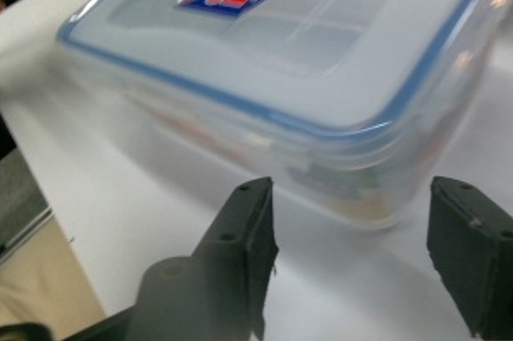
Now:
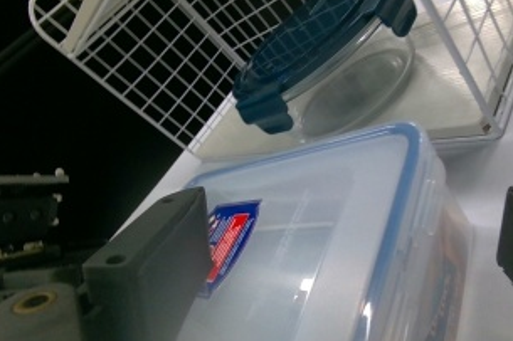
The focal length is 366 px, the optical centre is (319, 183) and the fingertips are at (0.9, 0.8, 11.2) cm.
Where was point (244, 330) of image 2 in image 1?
[283, 48]
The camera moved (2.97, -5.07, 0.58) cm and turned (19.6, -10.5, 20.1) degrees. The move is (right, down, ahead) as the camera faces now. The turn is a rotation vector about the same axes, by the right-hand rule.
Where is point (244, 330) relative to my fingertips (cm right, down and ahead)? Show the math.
Same point in image 1: (283, 48)
Lens distortion: small
Without the rotation = (283, 48) rotated by (-19.6, 10.5, -20.1) degrees = (329, 185)
Shift in y = 185 − 330 = -145 px
Pixels from centre = 185 − 183 = 2 px
Depth = (focal length × move down − pixels from centre × move ahead) ÷ shift = (366 × (-5.07) − 2 × 0.58) ÷ (-145) = (-1855.62 − 1.16) ÷ (-145) = -1856.78 ÷ (-145) = 12.8 cm
Right of the camera = (x − centre x) × depth ÷ focal length = (244 − 319) × 12.8 ÷ 366 = -2.6 cm
Down from the camera = (y − centre y) × depth ÷ focal length = (330 − 183) × 12.8 ÷ 366 = 5.1 cm
From the fingertips = (right, down, depth) − fingertips = (-2.6, 5.1, 12.8) − (0.9, 0.8, 11.2) = (-3.5, 4.3, 1.6) cm
Is that point where the fingertips would close? no
